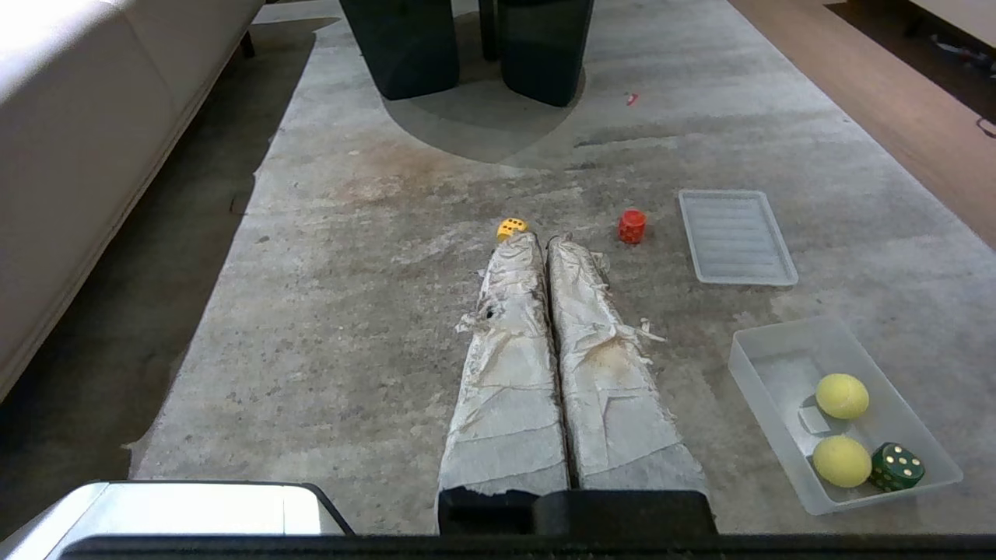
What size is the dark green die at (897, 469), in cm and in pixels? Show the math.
Real span ≈ 5.9 cm
Edge pixels: (897, 443), (897, 490)
Span in the image = 490 - 443 = 47 px
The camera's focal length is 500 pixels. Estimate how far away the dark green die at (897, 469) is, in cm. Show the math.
Depth = focal length × real span / span in the image = 500 × 5.9 / 47 = 62.8 cm
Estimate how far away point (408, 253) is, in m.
1.034
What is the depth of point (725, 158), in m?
1.184
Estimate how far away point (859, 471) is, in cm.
64.2
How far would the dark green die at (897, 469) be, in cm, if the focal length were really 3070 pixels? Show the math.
Depth = focal length × real span / span in the image = 3070 × 5.9 / 47 = 385.4 cm
